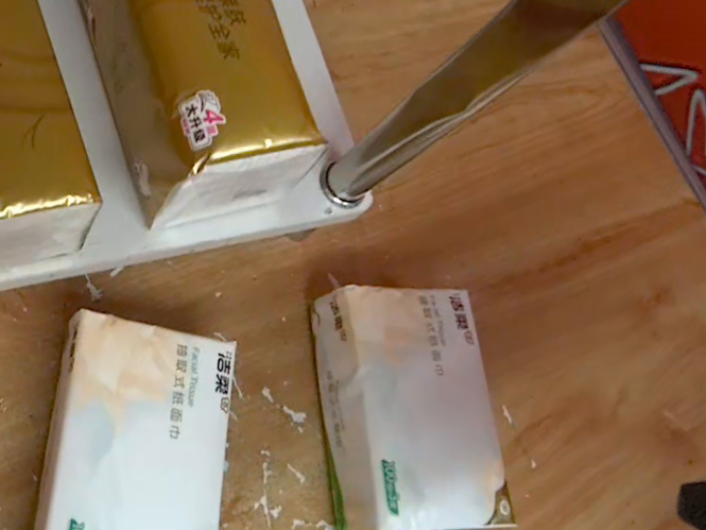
Is the spot at pixel [16, 139] or is the spot at pixel [601, 406] the farther one from the camera? Use a full sentence. Between the spot at pixel [601, 406] and the spot at pixel [16, 139], the one that lies farther from the camera is the spot at pixel [601, 406].
What's the camera depth reading for the spot at pixel [220, 295] (centimetres)? Use a full sentence. From the viewpoint of this photo, the spot at pixel [220, 295] is 45.4 cm away.
Under 20 cm from the camera, the spot at pixel [2, 88]? no
Tell me by how much the spot at pixel [468, 245] is farther from the camera than the spot at pixel [96, 27]. (Unit: centimetres) Use a full sentence. From the viewpoint, the spot at pixel [468, 245] is farther than the spot at pixel [96, 27] by approximately 20.2 cm.
What's the spatial distance between the spot at pixel [2, 88] and the spot at pixel [220, 295] (centimetres)? Use a full sentence. The distance of the spot at pixel [2, 88] from the spot at pixel [220, 295] is about 20.9 cm.
I'd like the distance from the camera to the spot at pixel [324, 303]. (Unit: centimetres) Use a full sentence. The z-distance from the camera to the spot at pixel [324, 303] is 45.9 cm.
